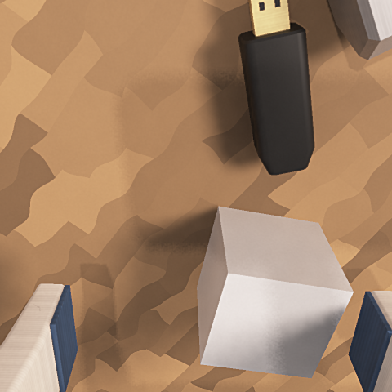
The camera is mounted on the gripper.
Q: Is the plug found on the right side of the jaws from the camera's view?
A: Yes
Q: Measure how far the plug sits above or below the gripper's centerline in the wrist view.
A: Roughly 59 millimeters up.
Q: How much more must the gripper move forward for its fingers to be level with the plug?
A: Close to 15 millimeters.
